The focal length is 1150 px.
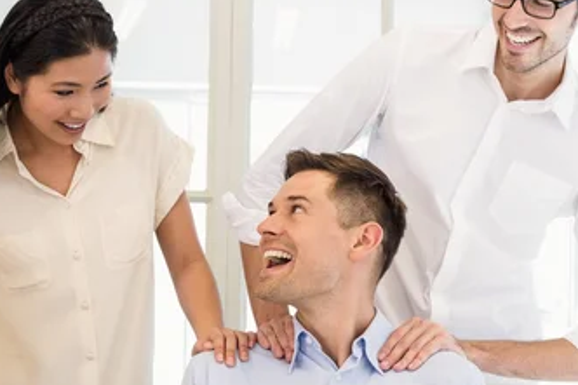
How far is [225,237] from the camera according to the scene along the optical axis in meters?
2.66

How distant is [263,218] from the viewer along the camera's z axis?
2.29m

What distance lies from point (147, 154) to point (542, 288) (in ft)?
3.71

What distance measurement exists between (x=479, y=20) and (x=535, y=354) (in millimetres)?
930

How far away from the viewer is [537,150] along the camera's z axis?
2.35 meters

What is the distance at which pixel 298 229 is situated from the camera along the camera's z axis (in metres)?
2.06

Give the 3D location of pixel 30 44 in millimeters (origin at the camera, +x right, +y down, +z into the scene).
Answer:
(-478, -274, 2118)

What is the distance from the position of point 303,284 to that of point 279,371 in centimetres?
17

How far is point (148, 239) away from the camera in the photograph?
2298 mm

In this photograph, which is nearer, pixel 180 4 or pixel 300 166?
pixel 300 166

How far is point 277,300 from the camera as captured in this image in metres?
2.02

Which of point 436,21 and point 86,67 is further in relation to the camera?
point 436,21

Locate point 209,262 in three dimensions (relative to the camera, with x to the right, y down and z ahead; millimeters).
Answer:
(-184, 162, 2667)

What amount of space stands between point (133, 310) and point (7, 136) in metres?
0.42

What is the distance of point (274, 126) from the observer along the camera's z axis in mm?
2755

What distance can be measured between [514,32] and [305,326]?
0.66m

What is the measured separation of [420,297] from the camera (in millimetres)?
2356

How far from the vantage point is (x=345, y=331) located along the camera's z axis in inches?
81.6

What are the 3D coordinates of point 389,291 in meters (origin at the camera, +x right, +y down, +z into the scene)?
(0.21, 0.21, 2.38)

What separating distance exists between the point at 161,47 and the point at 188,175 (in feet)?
1.54

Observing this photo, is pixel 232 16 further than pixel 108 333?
Yes
